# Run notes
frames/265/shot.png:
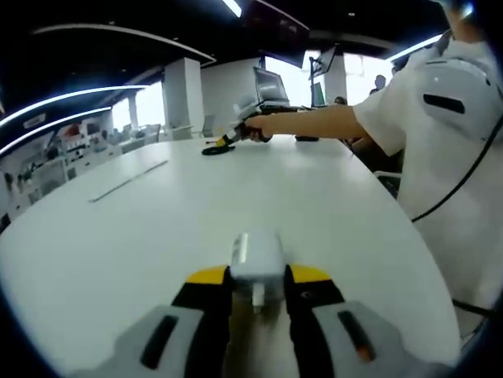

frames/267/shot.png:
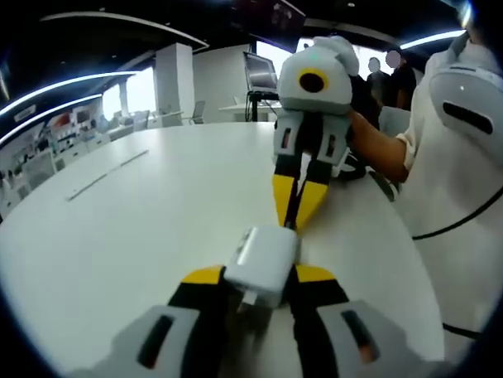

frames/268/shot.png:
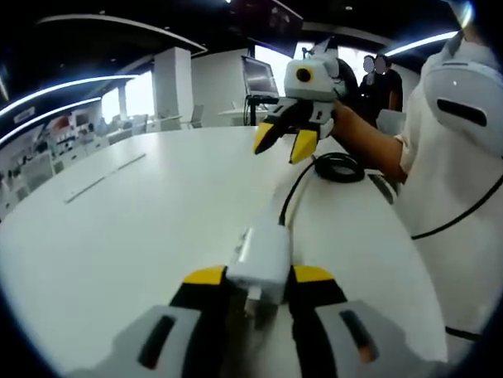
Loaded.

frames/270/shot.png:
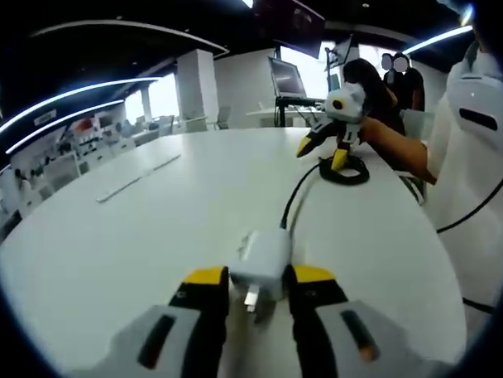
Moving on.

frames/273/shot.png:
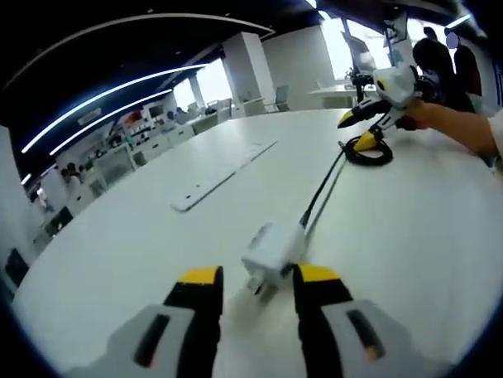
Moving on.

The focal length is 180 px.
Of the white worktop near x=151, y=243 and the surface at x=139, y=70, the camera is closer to the white worktop near x=151, y=243.
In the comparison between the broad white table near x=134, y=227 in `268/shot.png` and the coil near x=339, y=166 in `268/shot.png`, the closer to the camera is the broad white table.
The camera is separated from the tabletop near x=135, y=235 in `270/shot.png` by 186 millimeters.
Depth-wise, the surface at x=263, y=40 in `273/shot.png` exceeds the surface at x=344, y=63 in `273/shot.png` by 780 millimeters.
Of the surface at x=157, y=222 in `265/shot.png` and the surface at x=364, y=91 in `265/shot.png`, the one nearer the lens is the surface at x=157, y=222 in `265/shot.png`.
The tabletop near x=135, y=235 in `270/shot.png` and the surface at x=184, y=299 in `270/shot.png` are 171 millimeters apart.
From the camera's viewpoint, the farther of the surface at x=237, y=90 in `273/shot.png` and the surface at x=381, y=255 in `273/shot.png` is the surface at x=237, y=90 in `273/shot.png`.
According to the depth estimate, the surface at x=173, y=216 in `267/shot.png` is 189 millimeters from the camera.
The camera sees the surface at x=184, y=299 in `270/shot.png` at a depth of 66 millimeters.
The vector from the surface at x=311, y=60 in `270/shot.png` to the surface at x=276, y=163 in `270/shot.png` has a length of 4642 millimeters.
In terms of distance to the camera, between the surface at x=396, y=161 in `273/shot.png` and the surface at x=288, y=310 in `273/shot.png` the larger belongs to the surface at x=396, y=161 in `273/shot.png`.
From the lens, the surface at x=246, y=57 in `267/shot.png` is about 710 millimeters away.
